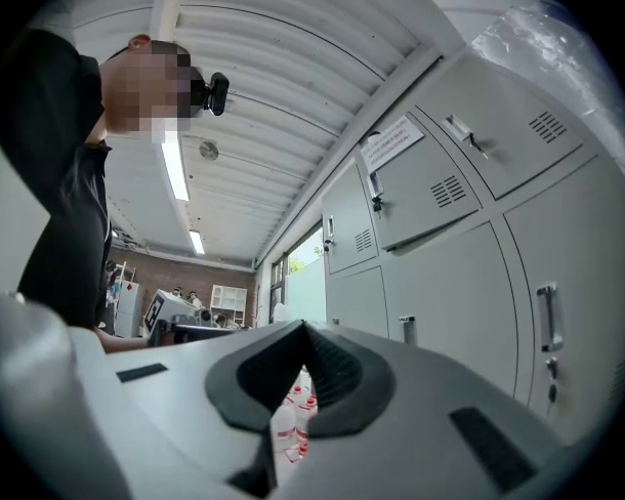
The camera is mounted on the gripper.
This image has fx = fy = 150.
What's the camera's distance to the notice? Roughly is fine. It may not be in the frame, in which case answer absent.
Somewhere near 42 centimeters.
